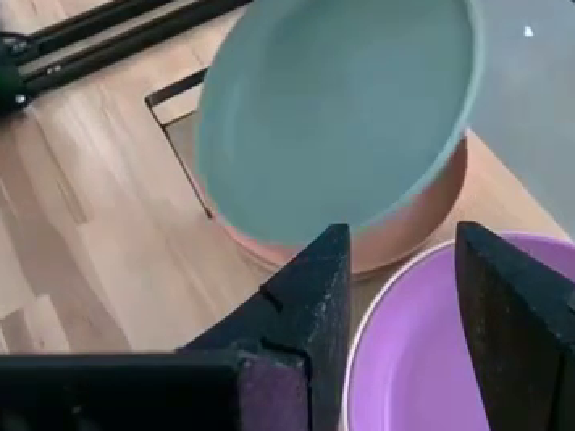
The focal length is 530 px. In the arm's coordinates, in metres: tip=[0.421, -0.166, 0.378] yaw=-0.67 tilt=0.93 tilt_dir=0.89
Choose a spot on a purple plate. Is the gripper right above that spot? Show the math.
Purple plate: at (430, 362)
Spot straight below the gripper: (370, 392)
Error right in the picture ≈ 0.034 m
Error up in the picture ≈ 0.017 m
Picture right, in the arm's axes = (cos(yaw), sin(yaw)) = (cos(-0.67), sin(-0.67)) = (0.784, -0.621)
Picture up, in the arm's axes = (-sin(yaw), cos(yaw)) = (0.621, 0.784)
Move = error right × picture right + error up × picture up = 0.034 × (0.784, -0.621) + 0.017 × (0.621, 0.784) = (0.037, -0.008) m
Goal = tip + move = (0.421, -0.166) + (0.037, -0.008) = (0.458, -0.174) m
Distance to move = √(0.037² + (-0.008)²) = 0.038 m
Lined up (within 0.02 m)? 0.038 ≥ 0.02, so no
